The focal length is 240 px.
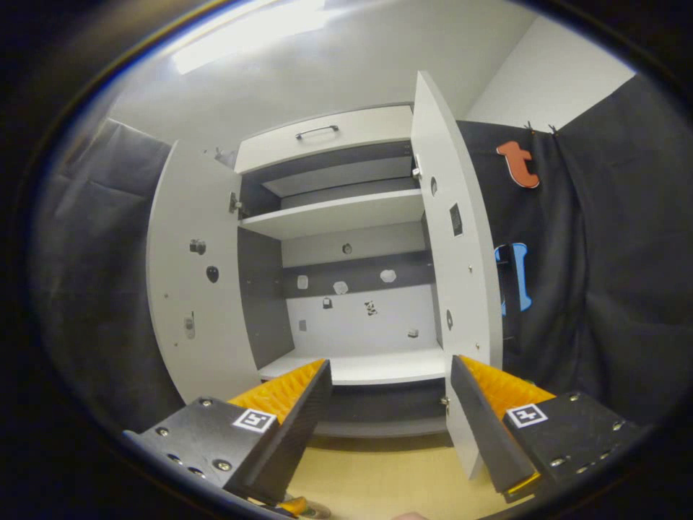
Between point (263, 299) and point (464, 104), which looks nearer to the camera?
point (263, 299)

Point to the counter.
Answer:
(387,477)

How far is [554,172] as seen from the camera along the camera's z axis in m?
0.686

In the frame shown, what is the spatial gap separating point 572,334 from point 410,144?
3.797 feet

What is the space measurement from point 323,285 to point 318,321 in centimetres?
14.8

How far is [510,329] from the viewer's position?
2.363 ft

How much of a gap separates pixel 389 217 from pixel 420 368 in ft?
1.575

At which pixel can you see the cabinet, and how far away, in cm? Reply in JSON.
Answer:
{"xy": [358, 318], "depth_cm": 77.0}

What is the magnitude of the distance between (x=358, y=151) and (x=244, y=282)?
0.469 meters

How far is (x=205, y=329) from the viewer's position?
1.203 ft

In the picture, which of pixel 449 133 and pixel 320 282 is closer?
pixel 449 133

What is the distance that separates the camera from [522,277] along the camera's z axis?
72.1cm

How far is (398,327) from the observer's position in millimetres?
738

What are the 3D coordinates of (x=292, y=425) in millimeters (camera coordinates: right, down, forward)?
(-28, 79, 74)

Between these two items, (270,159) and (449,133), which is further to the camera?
(270,159)

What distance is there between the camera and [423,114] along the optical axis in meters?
0.301

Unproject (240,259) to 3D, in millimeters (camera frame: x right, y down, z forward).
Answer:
(-270, -2, 545)

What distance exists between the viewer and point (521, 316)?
71.3cm

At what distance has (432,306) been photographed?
717 mm
